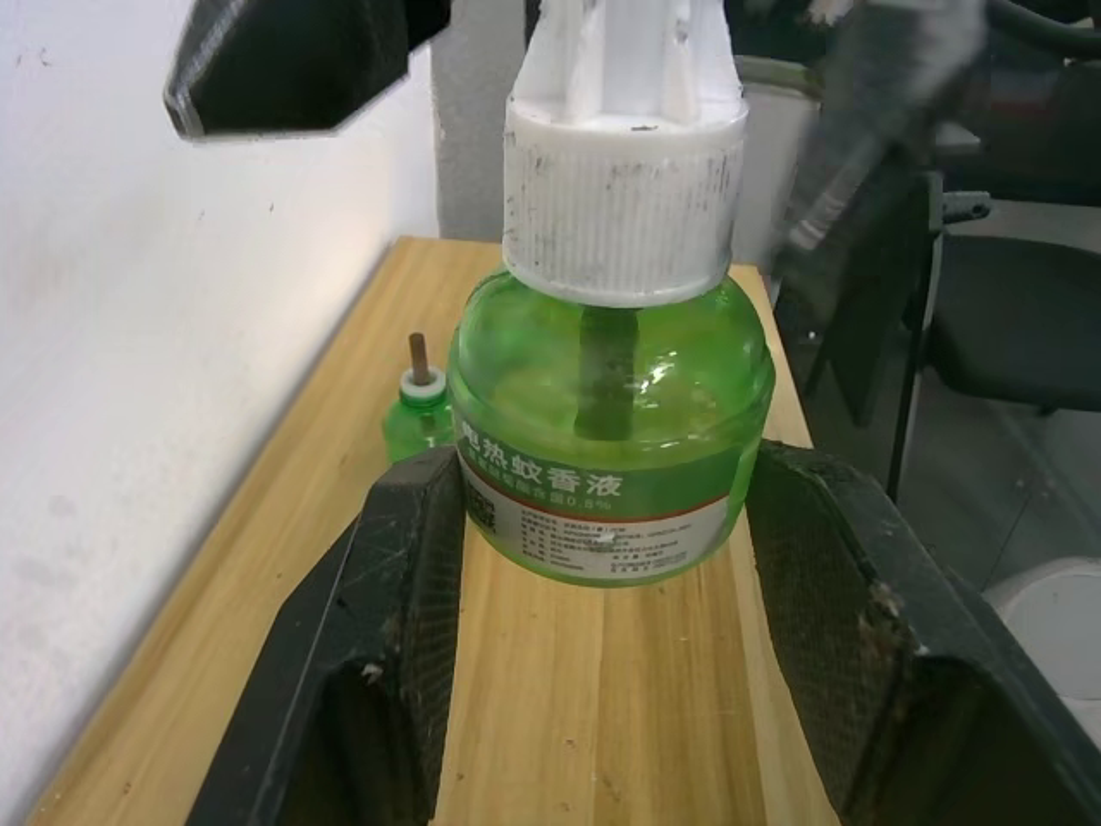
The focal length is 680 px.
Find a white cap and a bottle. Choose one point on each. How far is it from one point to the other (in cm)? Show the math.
White cap: at (625, 124), depth ≈ 6.3 cm
Bottle: at (613, 374), depth ≈ 7.4 cm
Gap across the image ≈ 2.2 cm
Depth gap = 7.4 - 6.3 = 1.1 cm
Total distance = sqrt(gap across the image^2 + depth gap^2) = sqrt(2.2^2 + 1.1^2) = 2.5 cm
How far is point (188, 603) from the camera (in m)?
0.278
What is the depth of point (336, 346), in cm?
42.7
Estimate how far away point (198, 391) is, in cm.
29.5
